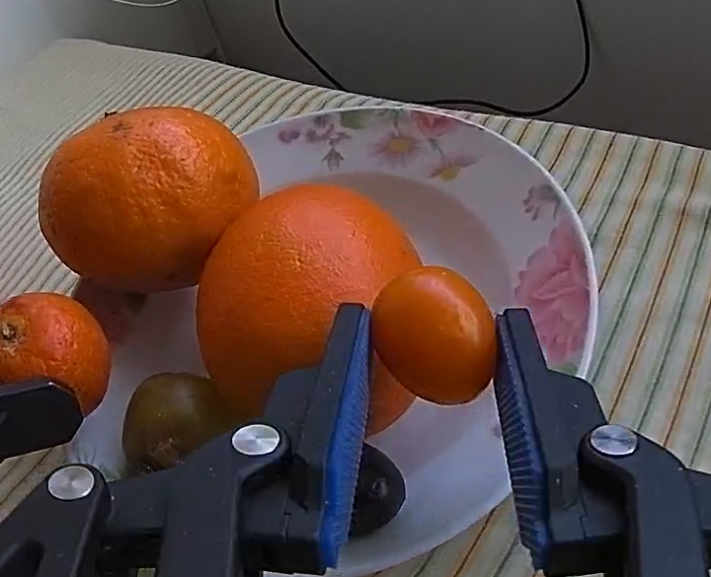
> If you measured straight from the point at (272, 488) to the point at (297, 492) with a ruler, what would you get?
0.004 m
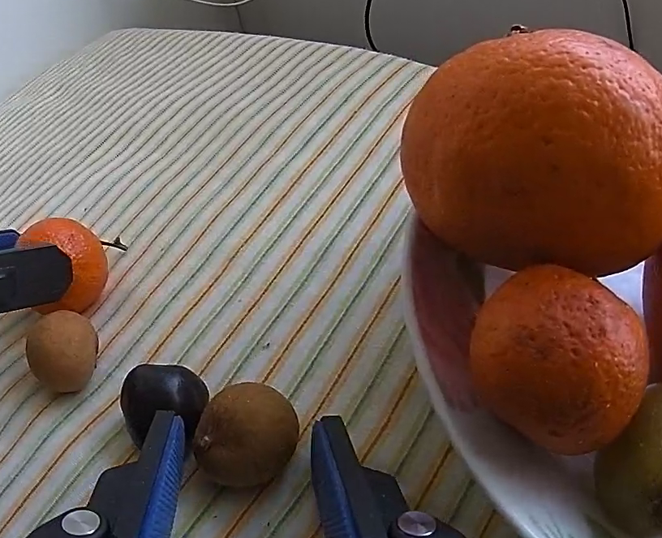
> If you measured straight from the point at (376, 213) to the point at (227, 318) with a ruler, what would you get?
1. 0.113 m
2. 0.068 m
2
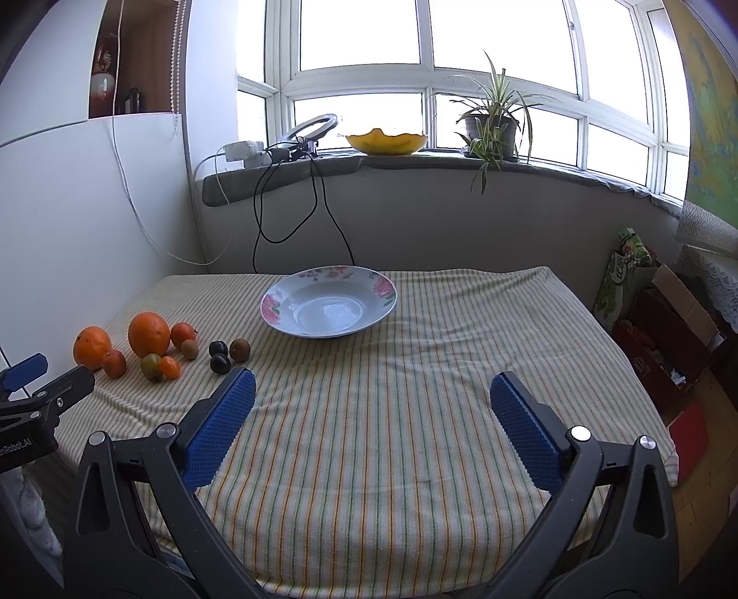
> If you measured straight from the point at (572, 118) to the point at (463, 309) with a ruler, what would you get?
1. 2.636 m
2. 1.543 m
2
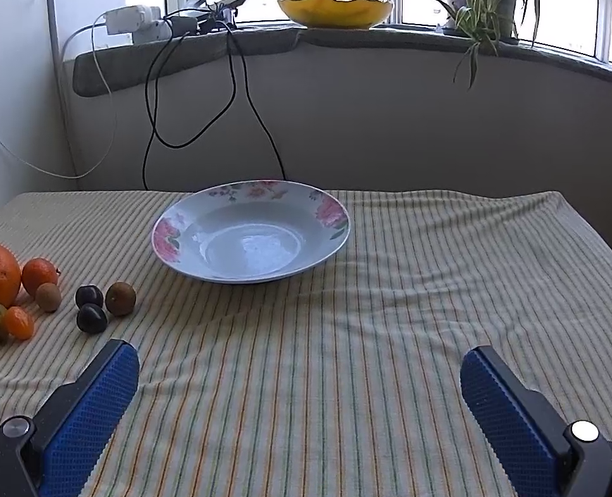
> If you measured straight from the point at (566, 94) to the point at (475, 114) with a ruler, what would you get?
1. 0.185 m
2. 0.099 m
1
